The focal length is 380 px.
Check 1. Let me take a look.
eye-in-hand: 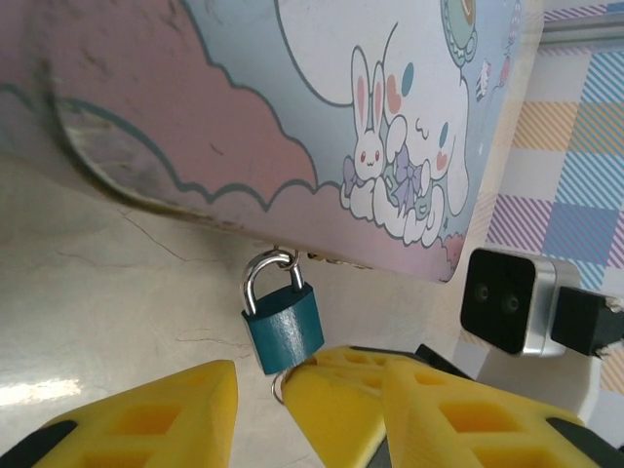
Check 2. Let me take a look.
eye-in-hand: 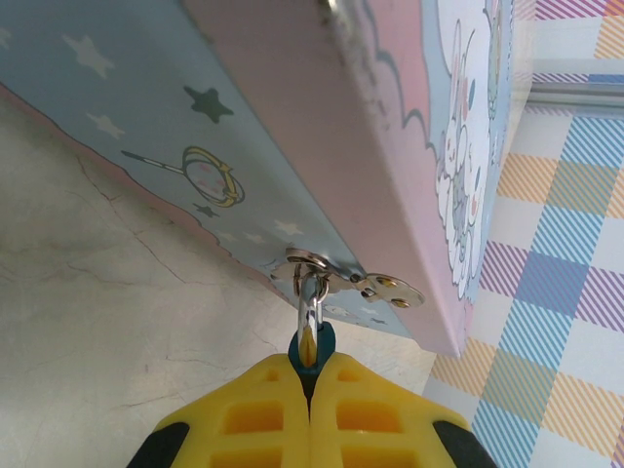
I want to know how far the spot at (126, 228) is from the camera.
The depth of the spot at (126, 228) is 12.2 cm.
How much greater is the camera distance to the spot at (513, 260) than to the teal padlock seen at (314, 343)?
The additional distance from the camera to the spot at (513, 260), beyond the teal padlock seen at (314, 343), is 57.4 cm.
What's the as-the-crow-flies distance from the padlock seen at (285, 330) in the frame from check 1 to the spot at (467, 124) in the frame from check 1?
The real-world distance between the padlock seen at (285, 330) in the frame from check 1 and the spot at (467, 124) in the frame from check 1 is approximately 9.5 cm.
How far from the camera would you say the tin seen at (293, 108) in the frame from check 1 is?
Seen from the camera, the tin seen at (293, 108) in the frame from check 1 lies at a depth of 6.3 cm.
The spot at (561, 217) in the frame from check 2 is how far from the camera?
The spot at (561, 217) in the frame from check 2 lies at roughly 65.0 cm from the camera.
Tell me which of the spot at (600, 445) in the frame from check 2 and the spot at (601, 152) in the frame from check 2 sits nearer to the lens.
Between the spot at (600, 445) in the frame from check 2 and the spot at (601, 152) in the frame from check 2, the one more in the foreground is the spot at (600, 445) in the frame from check 2.
